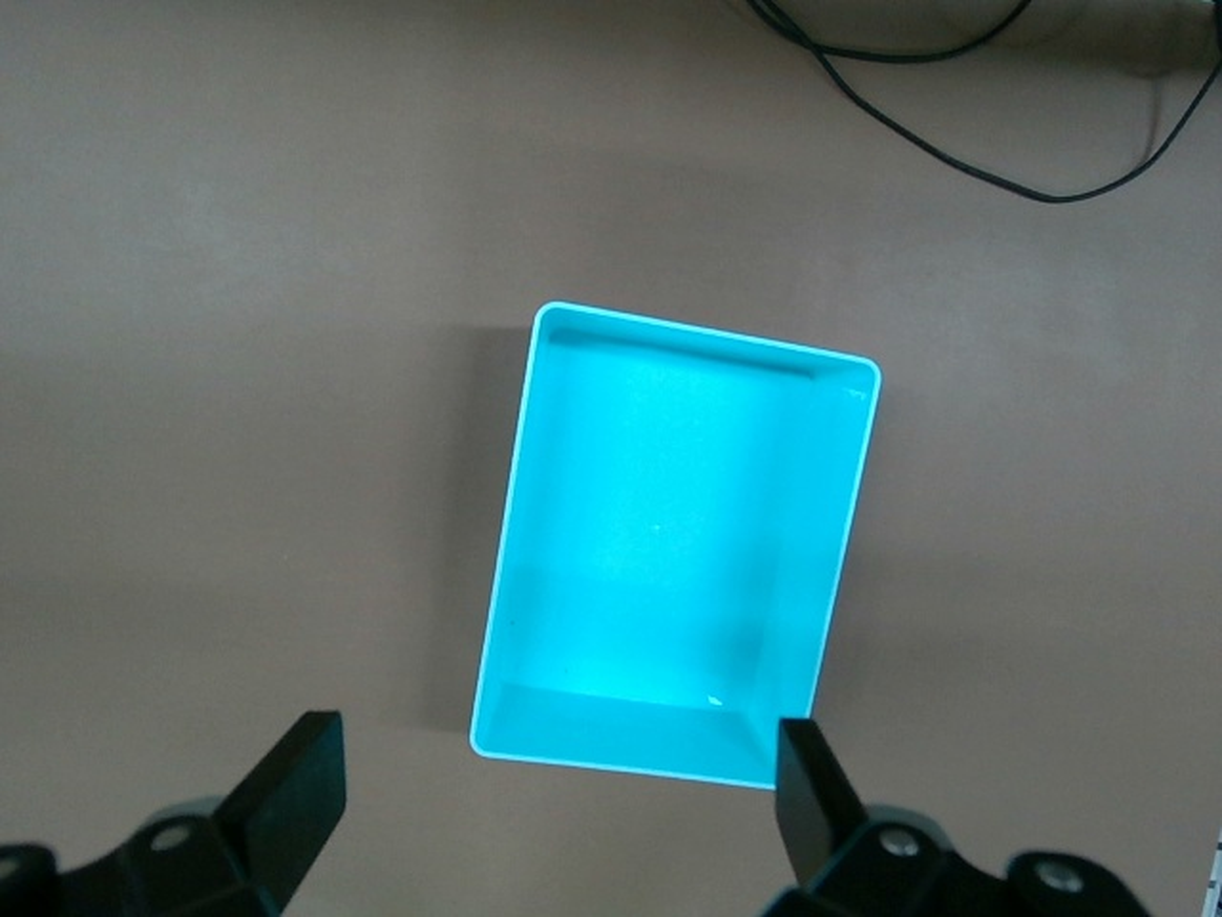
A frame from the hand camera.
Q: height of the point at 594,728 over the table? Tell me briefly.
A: It's 5.2 cm up.
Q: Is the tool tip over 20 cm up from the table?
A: yep
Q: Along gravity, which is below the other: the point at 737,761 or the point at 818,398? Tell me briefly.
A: The point at 818,398 is lower.
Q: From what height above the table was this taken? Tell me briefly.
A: The camera is at 59.7 cm.
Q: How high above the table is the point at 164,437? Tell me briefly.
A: Its height is 0.0 cm.
